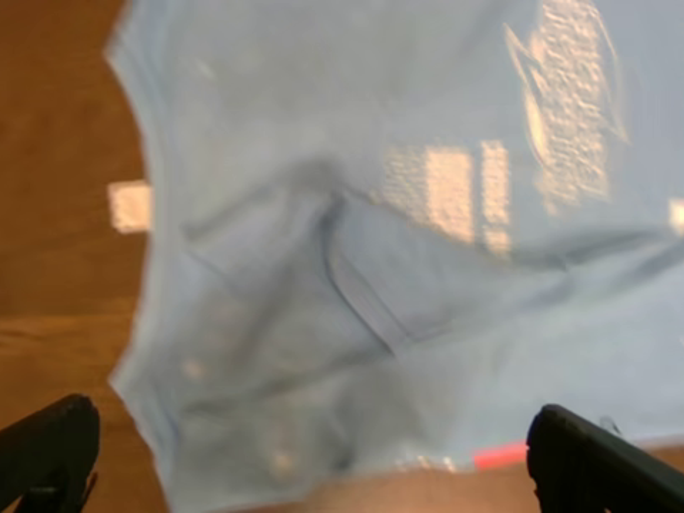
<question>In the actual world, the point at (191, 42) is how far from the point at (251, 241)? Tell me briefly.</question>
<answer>Best guess: 0.123 m.</answer>
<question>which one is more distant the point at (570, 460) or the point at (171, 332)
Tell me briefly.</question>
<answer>The point at (171, 332), by depth.</answer>
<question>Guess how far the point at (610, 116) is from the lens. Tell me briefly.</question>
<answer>Approximately 0.267 m.</answer>
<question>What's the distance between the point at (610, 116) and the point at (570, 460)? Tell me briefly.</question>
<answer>The distance is about 0.243 m.</answer>
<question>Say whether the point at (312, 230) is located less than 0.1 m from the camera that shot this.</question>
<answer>Nope.</answer>
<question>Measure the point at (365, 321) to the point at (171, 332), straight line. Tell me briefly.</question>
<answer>Somewhere around 0.115 m.</answer>
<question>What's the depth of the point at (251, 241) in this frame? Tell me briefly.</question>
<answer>0.270 m.</answer>
